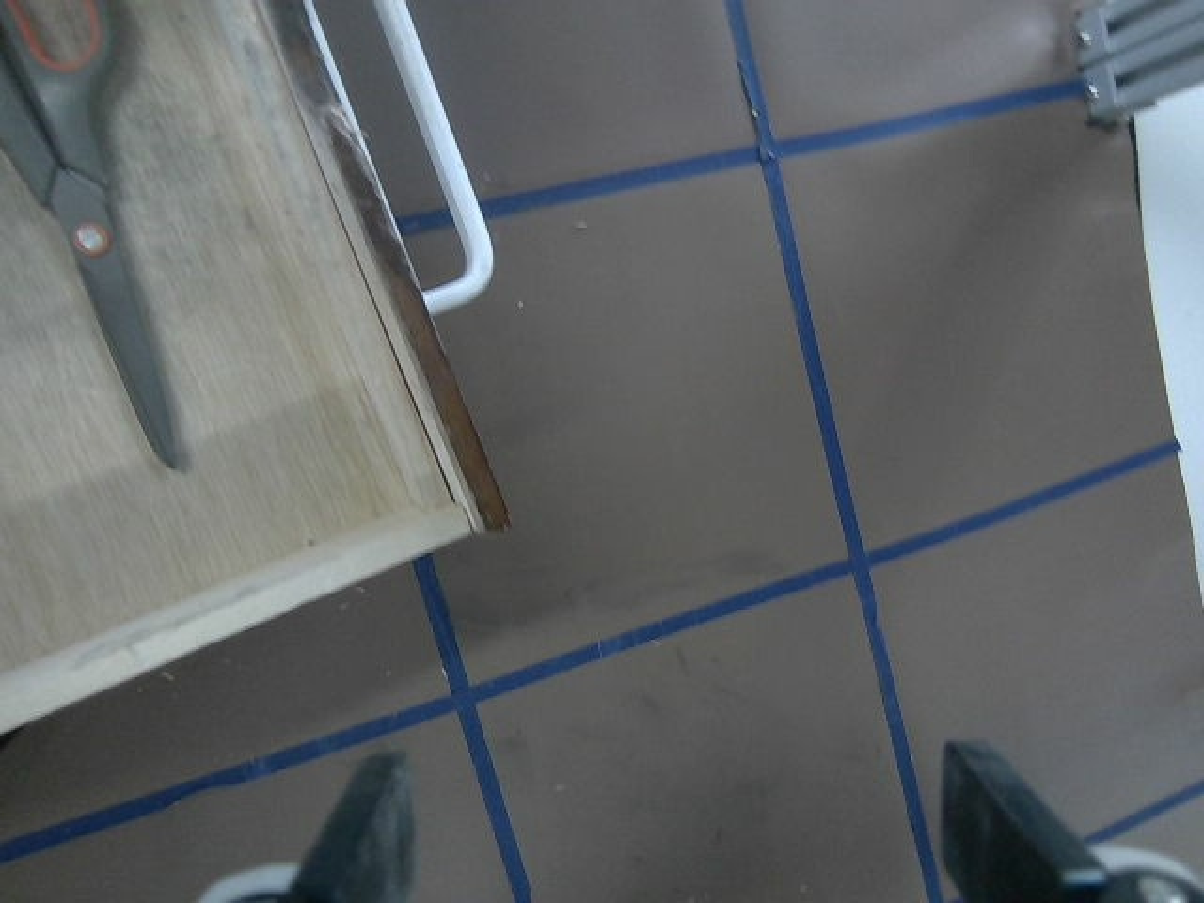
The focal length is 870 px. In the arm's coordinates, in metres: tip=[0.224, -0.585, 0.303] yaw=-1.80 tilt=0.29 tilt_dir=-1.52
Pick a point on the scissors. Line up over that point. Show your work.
Scissors: at (47, 95)
Where the gripper would land: (476, 554)
Gap right in the image ≈ -0.148 m
Gap up in the image ≈ 0.174 m
Image right, in the arm's axes = (cos(yaw), sin(yaw)) = (cos(-1.80), sin(-1.80)) = (-0.227, -0.974)
Image up, in the arm's axes = (-sin(yaw), cos(yaw)) = (0.974, -0.227)
Move = gap right × image right + gap up × image up = -0.148 × (-0.227, -0.974) + 0.174 × (0.974, -0.227) = (0.203, 0.105) m
Target = tip + move = (0.224, -0.585) + (0.203, 0.105) = (0.427, -0.480) m
Distance to move = √(0.203² + 0.105²) = 0.229 m
Lined up before the move (within 0.02 m)? 0.229 ≥ 0.02, so no
